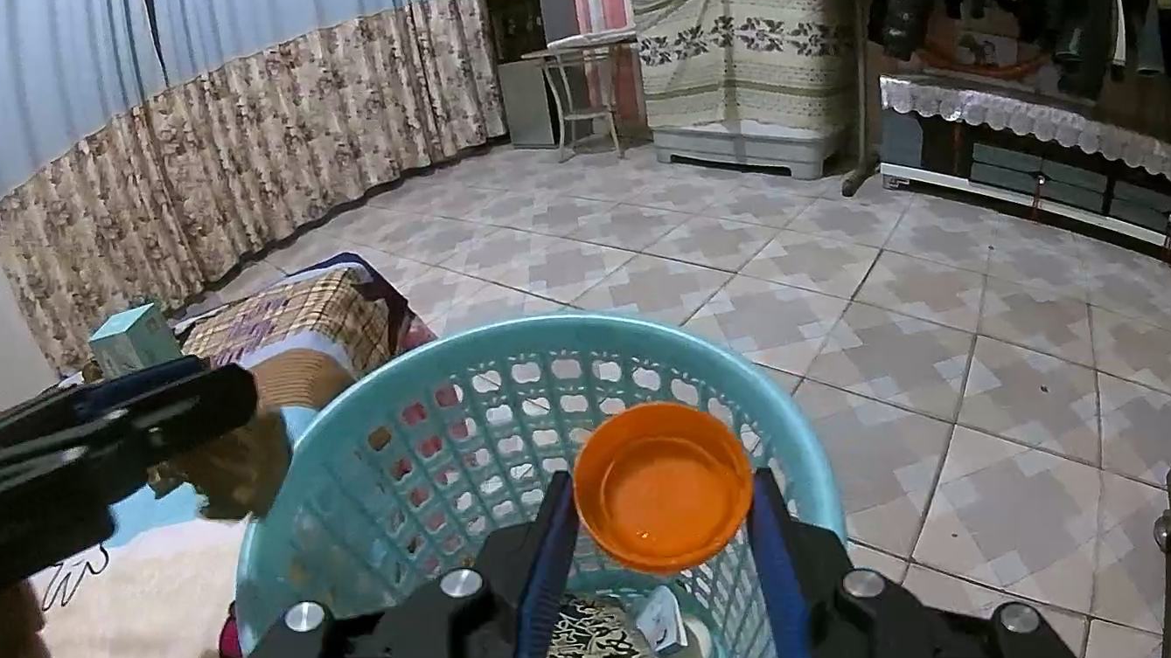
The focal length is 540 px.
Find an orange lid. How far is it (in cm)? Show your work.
Position in the image: (663, 486)
Edge pixels: (586, 525), (742, 447)
Size in pixels = √((742 - 586)² + (525 - 447)²) = 174 px
True size ≈ 4.1 cm
Distance = focal length · true size / size in pixels = 540 · 4.1 / 174 = 12.7 cm
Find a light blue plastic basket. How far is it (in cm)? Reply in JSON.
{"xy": [379, 398], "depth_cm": 25.8}
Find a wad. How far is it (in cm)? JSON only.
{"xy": [239, 468], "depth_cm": 12.3}
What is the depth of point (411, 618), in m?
0.065
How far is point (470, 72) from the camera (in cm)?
258.8
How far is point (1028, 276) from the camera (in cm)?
119.7
